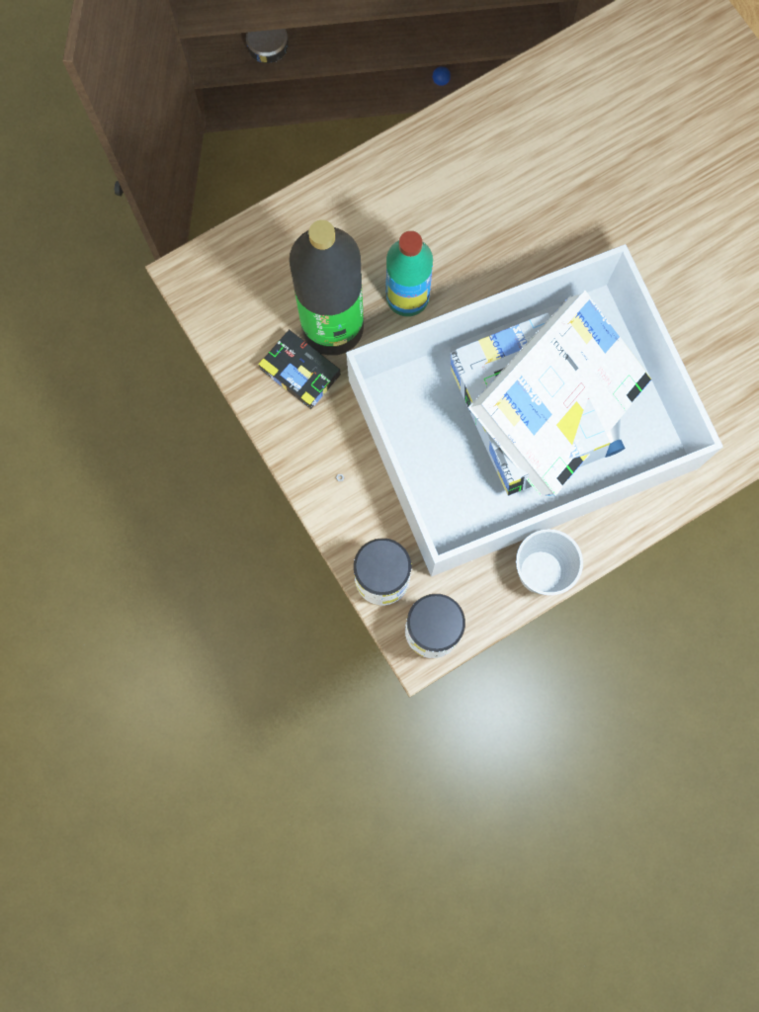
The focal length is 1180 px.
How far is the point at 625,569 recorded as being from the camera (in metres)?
2.422

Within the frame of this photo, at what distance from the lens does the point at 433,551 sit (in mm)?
1491

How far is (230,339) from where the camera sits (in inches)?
65.95

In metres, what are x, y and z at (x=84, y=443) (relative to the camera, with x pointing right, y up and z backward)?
(-0.618, 0.131, -2.479)

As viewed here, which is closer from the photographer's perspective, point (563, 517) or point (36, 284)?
point (563, 517)

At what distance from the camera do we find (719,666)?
2.382 m

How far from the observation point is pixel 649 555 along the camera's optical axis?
2.428 meters

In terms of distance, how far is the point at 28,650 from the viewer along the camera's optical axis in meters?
2.392

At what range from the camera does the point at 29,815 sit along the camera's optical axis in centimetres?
232.6

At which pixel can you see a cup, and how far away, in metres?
(548, 562), 1.605 metres

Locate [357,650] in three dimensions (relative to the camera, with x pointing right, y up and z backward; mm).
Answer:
(-45, -292, -2390)

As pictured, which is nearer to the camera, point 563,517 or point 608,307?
point 563,517

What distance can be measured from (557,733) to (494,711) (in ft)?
0.435

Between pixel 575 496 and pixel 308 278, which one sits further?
pixel 575 496

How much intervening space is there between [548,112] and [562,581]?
70.2 cm

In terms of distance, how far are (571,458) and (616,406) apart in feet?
0.339

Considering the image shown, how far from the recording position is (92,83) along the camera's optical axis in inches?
69.65

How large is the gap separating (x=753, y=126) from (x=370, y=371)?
2.239ft
